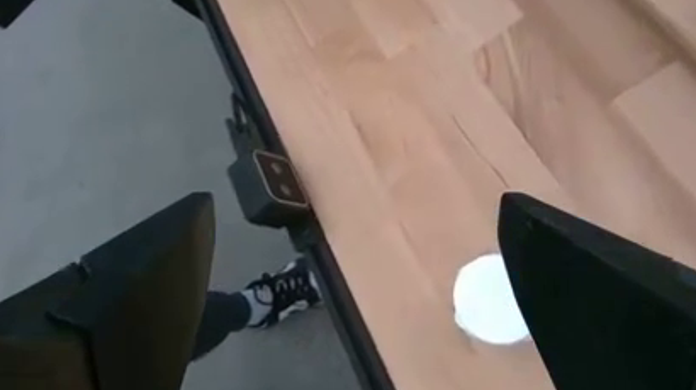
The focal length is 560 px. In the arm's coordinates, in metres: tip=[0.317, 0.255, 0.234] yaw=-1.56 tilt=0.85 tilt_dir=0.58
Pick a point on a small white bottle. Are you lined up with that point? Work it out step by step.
Small white bottle: at (491, 299)
Going straight down, the gripper lands at: (564, 276)
Gap right in the picture ≈ -0.019 m
Gap up in the picture ≈ -0.013 m
Picture right, in the arm's axes = (cos(yaw), sin(yaw)) = (cos(-1.56), sin(-1.56)) = (0.011, -1.000)
Picture up, in the arm's axes = (-sin(yaw), cos(yaw)) = (1.000, 0.011)
Move = gap right × picture right + gap up × picture up = -0.019 × (0.011, -1.000) + (-0.013) × (1.000, 0.011) = (-0.013, 0.019) m
New position = tip + move = (0.317, 0.255) + (-0.013, 0.019) = (0.304, 0.274) m
Distance to move = √((-0.013)² + 0.019²) = 0.023 m
Lined up (within 0.02 m)? 0.023 ≥ 0.02, so no
